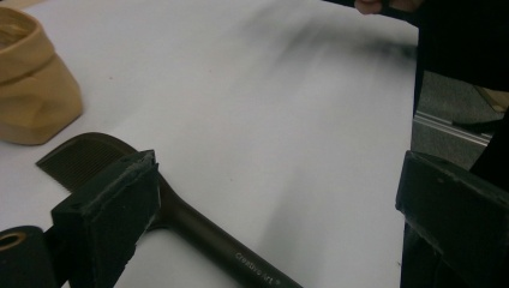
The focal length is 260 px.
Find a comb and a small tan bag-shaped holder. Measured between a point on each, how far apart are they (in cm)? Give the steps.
Comb: at (78, 159), depth ≈ 19.6 cm
Small tan bag-shaped holder: at (41, 106), depth ≈ 18.9 cm
Difference across the image ≈ 4.5 cm
Depth difference = 19.6 - 18.9 = 0.7 cm
Total distance = √(difference across the image² + depth difference²) = √(4.5² + 0.7²) = 4.6 cm
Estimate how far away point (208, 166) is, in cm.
20.7
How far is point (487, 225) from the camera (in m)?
0.06
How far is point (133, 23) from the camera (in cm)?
34.4
